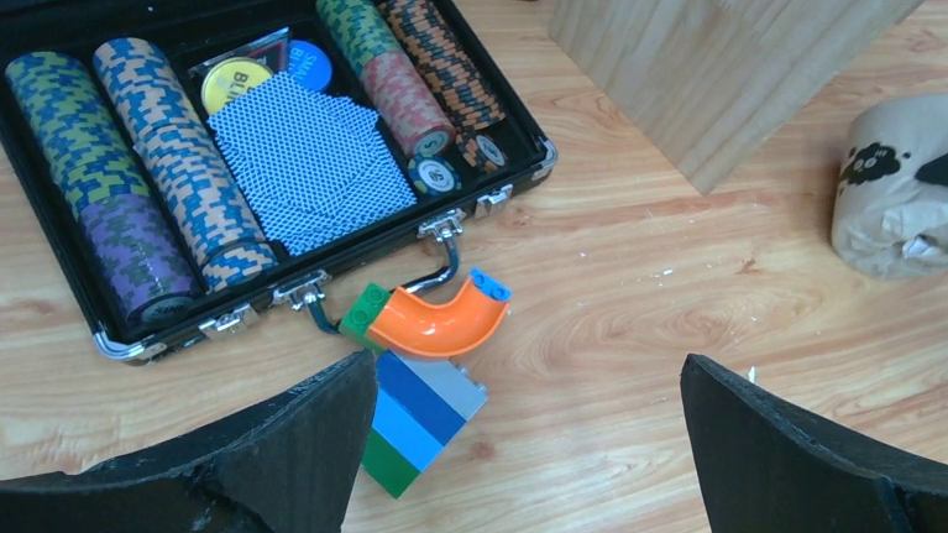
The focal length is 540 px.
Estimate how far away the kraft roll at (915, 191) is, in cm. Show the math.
True size: about 14.6 cm
Opposite edges: (915, 97), (915, 276)
Apparent size = 276 - 97 = 179 px
Depth = focal length * true size / apparent size = 540 * 14.6 / 179 = 44.0 cm
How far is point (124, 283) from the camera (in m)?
0.282
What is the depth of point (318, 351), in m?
0.337
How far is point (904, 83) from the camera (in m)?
0.573
